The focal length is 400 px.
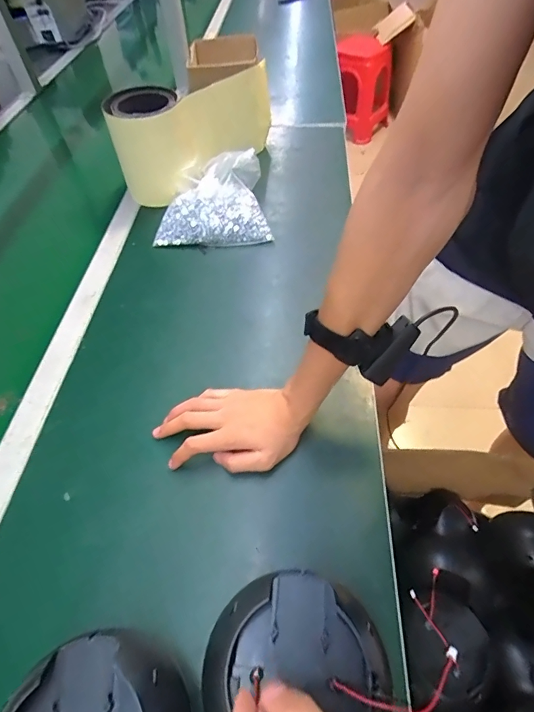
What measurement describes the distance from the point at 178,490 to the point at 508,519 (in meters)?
0.553

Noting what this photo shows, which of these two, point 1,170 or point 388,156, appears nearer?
point 388,156

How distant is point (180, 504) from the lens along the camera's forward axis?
16.93 inches

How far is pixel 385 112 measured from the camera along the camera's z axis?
225.6 cm

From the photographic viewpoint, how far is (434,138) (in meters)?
0.241

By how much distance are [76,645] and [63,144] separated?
1.051 m

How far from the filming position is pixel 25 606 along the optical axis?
385mm

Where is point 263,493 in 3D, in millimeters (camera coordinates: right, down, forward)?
(-4, 149, 434)

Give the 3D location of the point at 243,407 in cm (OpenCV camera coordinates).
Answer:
(-2.6, 5.7, 44.8)

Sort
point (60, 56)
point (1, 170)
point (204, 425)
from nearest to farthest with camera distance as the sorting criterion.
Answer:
point (204, 425) < point (1, 170) < point (60, 56)

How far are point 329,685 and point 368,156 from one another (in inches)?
94.35

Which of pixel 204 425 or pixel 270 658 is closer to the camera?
pixel 270 658

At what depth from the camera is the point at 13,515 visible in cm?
41.0

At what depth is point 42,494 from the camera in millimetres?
426

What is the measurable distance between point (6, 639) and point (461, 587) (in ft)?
1.748

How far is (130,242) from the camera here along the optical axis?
2.251 ft

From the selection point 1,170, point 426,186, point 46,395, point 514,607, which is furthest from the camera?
point 1,170

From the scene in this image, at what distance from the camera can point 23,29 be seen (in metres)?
1.214

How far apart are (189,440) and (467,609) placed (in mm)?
430

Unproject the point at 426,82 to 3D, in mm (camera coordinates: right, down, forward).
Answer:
(89, -153, 224)

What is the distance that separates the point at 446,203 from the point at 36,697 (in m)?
0.431

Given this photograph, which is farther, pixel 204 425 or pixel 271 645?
pixel 204 425

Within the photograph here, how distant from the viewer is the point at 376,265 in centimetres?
30.0
